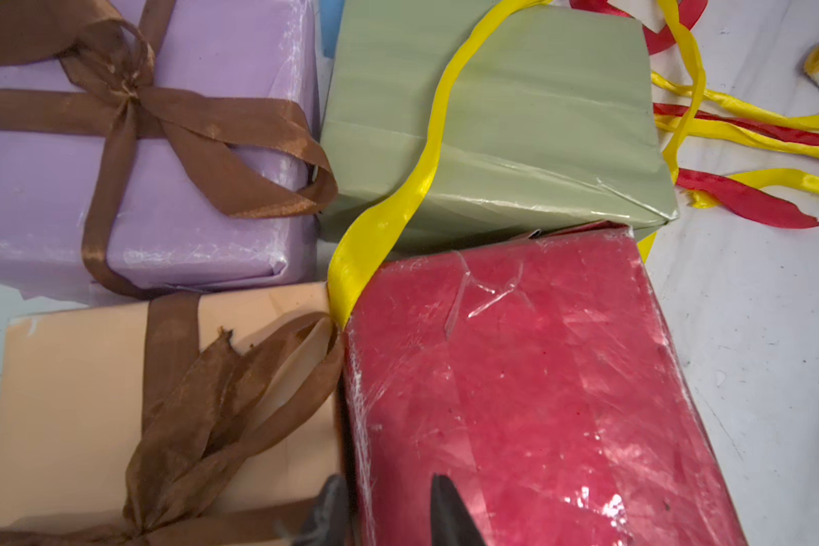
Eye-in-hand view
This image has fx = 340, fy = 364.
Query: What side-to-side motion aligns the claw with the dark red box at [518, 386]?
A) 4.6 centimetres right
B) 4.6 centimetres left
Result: A) 4.6 centimetres right
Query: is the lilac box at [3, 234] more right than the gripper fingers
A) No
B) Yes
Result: A) No
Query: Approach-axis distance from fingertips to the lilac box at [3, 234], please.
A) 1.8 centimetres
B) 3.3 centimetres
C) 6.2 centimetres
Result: C) 6.2 centimetres
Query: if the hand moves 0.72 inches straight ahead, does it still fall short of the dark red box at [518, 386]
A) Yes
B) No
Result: A) Yes
